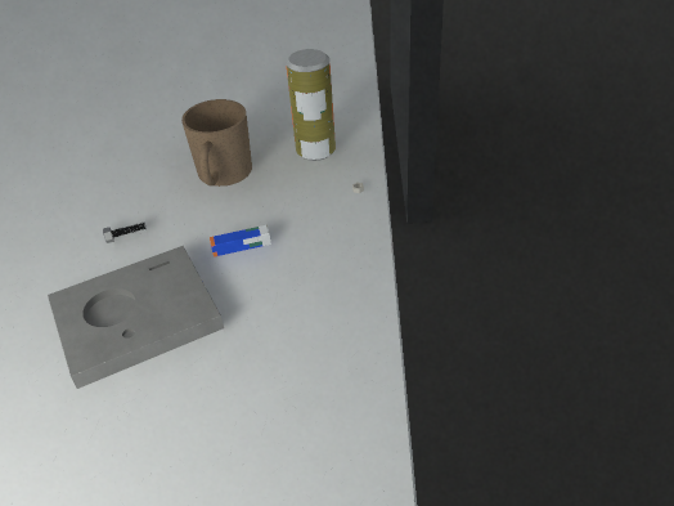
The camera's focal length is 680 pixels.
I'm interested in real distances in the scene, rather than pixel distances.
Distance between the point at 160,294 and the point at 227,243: 97 mm
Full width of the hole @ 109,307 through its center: 52 mm
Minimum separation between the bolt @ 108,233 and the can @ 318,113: 218 mm
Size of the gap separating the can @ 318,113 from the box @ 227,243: 148 mm
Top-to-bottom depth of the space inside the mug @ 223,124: 76 mm
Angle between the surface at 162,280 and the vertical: 90°
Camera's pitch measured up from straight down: 47°
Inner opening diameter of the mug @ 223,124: 71 mm
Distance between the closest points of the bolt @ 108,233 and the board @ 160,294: 65 mm
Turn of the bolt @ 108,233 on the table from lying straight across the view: 20°
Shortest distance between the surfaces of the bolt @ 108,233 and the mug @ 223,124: 84 mm
